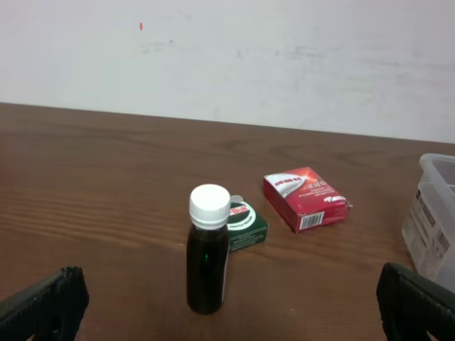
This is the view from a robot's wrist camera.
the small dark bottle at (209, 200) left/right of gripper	Left
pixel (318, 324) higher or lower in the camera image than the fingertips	Lower
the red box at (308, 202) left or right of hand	Right
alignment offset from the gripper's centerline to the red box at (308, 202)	3.8 inches right, 4.6 inches down
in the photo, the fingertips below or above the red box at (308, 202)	Below
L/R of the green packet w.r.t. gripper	Right
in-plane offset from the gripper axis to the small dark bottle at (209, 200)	0.4 inches left, 1.6 inches down
